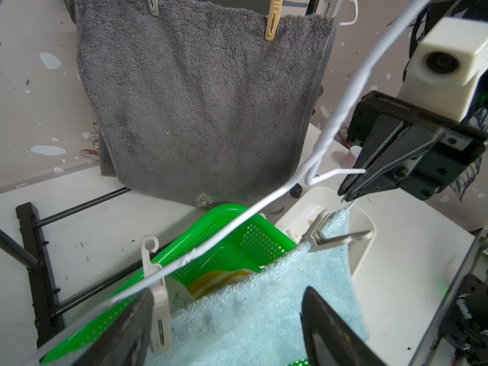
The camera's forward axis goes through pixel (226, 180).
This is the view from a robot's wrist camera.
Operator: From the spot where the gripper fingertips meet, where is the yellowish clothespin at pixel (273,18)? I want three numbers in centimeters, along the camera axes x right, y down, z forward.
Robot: (6.0, -24.4, 16.9)
